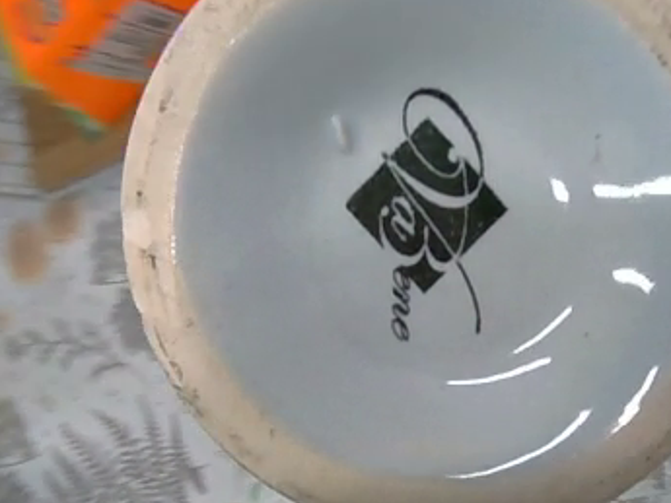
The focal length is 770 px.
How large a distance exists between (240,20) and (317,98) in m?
0.010

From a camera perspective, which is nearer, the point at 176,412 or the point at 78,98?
the point at 78,98

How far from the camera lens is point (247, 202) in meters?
0.080

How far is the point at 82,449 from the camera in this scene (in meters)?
0.484

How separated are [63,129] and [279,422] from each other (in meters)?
0.423

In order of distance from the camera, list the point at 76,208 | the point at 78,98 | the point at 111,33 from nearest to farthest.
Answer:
the point at 111,33 → the point at 78,98 → the point at 76,208

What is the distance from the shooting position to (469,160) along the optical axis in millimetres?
82

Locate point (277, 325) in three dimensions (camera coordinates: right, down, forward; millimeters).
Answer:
(-6, 8, 80)

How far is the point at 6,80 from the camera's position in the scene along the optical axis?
0.515 metres

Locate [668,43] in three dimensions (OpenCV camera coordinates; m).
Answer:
(0.034, -0.021, 0.076)

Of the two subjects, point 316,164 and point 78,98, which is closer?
point 316,164

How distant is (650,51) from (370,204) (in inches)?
1.28

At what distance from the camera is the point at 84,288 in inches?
18.89

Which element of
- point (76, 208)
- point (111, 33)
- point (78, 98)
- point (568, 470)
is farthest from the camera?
point (76, 208)

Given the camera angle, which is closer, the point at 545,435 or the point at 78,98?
the point at 545,435

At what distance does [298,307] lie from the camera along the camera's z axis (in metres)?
0.081

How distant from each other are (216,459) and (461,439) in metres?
0.366

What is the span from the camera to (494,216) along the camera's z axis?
0.267 ft

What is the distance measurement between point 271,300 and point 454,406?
0.022 metres

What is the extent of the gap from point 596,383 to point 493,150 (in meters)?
0.027

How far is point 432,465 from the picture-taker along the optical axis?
78mm

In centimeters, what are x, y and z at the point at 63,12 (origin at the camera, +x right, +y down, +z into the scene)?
(-11.6, -10.2, 36.0)

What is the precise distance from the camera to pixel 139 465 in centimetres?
45.7
